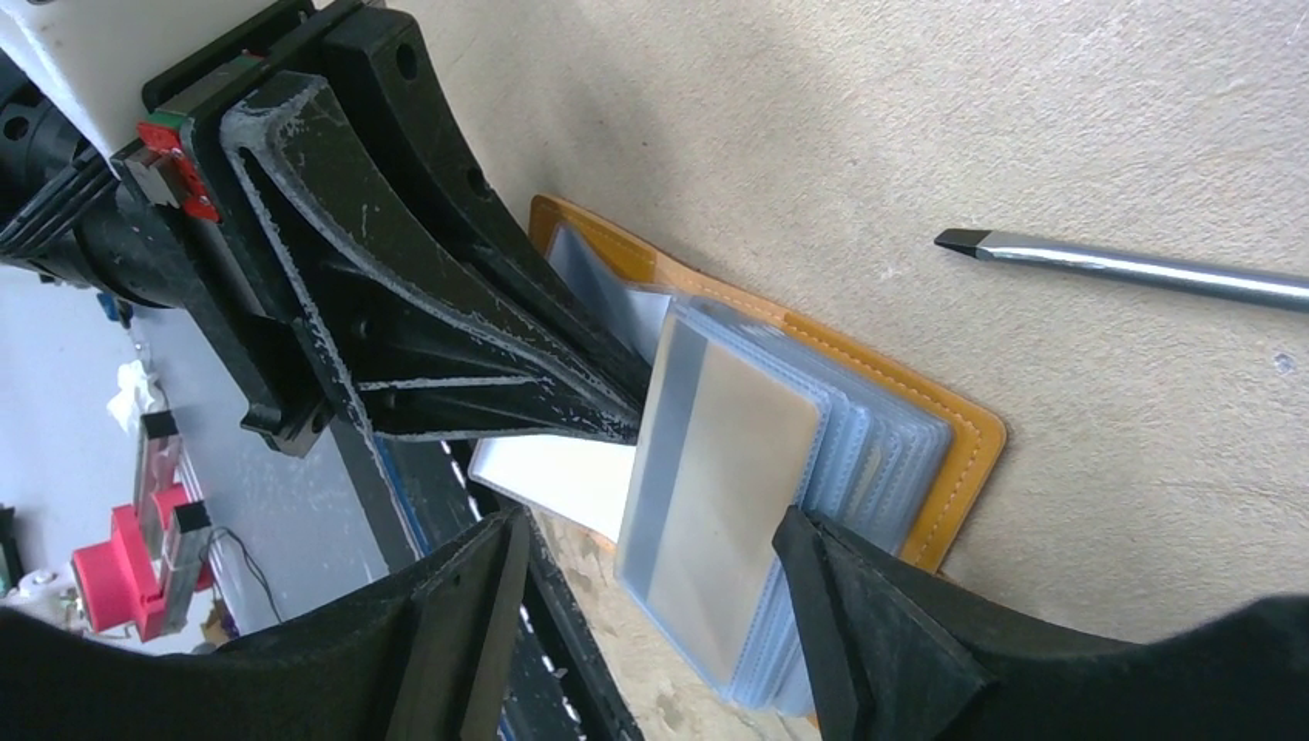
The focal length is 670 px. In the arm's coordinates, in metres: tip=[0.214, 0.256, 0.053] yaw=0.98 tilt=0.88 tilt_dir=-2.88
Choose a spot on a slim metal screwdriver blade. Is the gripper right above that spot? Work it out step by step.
Slim metal screwdriver blade: at (1252, 286)
Spot straight below the gripper: (721, 467)
Offset right in the image ≈ 0.091 m
Offset up in the image ≈ 0.051 m
Image right, in the arm's axes = (cos(yaw), sin(yaw)) = (cos(0.98), sin(0.98)) = (0.557, 0.830)
Image up, in the arm's axes = (-sin(yaw), cos(yaw)) = (-0.830, 0.557)
Move = offset right × image right + offset up × image up = 0.091 × (0.557, 0.830) + 0.051 × (-0.830, 0.557) = (0.008, 0.104) m
Goal = tip + move = (0.214, 0.256) + (0.008, 0.104) = (0.222, 0.360) m
Length of the move = √(0.008² + 0.104²) = 0.104 m
Lined up (within 0.02 m)? 0.104 ≥ 0.02, so no
